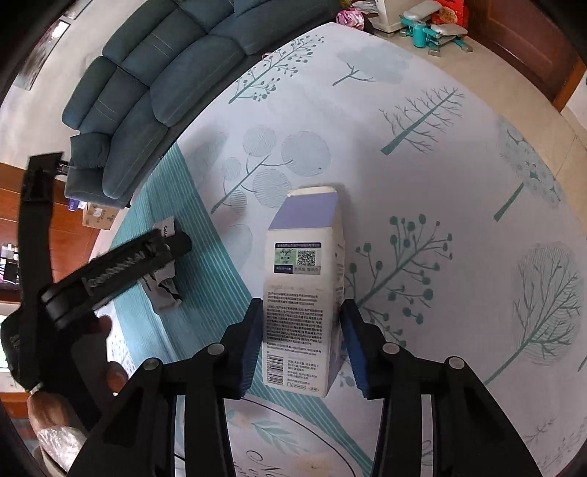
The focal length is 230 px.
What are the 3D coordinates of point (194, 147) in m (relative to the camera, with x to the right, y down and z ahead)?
(-0.099, -0.095, 0.170)

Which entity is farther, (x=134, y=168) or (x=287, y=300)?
(x=134, y=168)

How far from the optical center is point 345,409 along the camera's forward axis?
0.107m

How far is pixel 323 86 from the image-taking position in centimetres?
13.4

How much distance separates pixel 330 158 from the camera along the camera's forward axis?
0.130 metres

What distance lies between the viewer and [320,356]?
0.106 meters

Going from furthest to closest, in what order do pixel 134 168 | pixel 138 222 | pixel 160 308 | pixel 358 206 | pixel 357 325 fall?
pixel 134 168
pixel 138 222
pixel 160 308
pixel 358 206
pixel 357 325

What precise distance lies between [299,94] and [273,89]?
0.084 feet

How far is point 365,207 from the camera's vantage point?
121mm

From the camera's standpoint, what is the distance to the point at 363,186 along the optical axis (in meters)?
0.123

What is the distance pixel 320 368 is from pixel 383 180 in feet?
0.355

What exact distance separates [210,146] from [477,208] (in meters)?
0.200

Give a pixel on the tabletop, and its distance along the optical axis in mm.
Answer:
[459, 165], 104 mm

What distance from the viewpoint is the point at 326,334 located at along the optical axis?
0.349 ft

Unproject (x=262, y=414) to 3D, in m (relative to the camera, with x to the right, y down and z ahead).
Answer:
(-0.028, 0.108, 0.121)

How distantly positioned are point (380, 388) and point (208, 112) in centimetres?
23.6

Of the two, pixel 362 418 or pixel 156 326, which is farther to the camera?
pixel 156 326

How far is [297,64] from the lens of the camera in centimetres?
14.2
